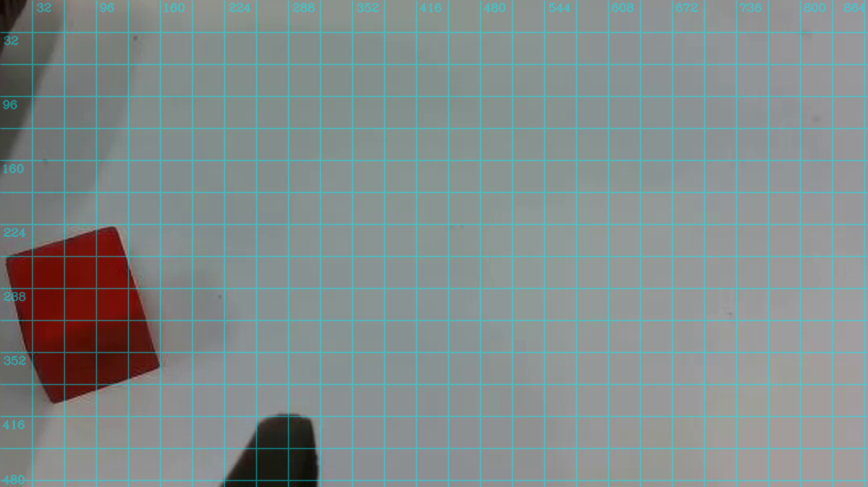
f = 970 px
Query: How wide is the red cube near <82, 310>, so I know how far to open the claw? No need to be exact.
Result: roughly 5 centimetres
